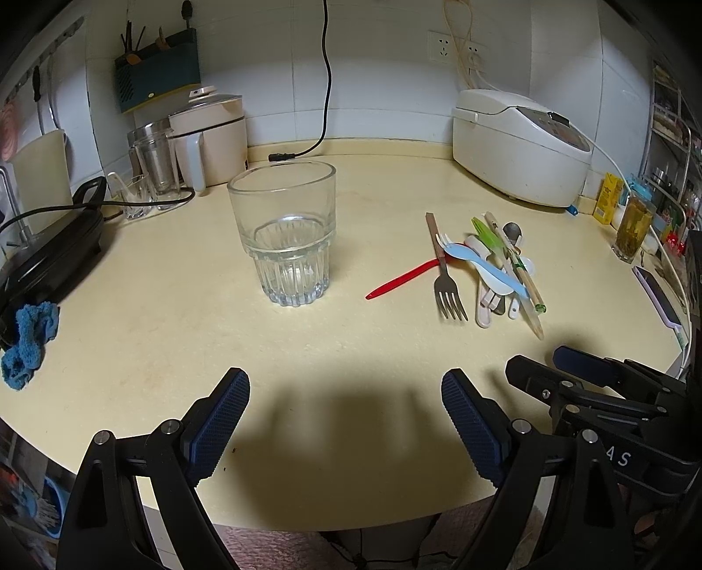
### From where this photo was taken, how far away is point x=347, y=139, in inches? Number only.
23.5

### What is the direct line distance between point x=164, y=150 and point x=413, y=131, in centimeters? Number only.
60.0

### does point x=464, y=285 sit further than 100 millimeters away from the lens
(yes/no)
Yes

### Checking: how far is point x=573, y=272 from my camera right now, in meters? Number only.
0.268

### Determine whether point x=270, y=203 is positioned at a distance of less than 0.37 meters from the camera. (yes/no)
Yes

